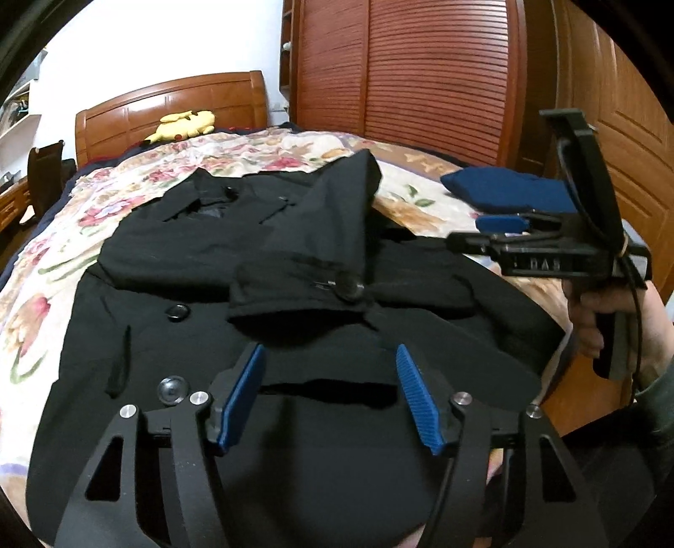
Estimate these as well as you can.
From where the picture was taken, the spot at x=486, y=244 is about 16.6 centimetres away.
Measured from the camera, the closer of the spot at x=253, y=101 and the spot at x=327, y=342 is the spot at x=327, y=342.
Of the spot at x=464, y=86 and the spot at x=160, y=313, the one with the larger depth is the spot at x=464, y=86.
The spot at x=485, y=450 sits 4.9 centimetres from the camera.
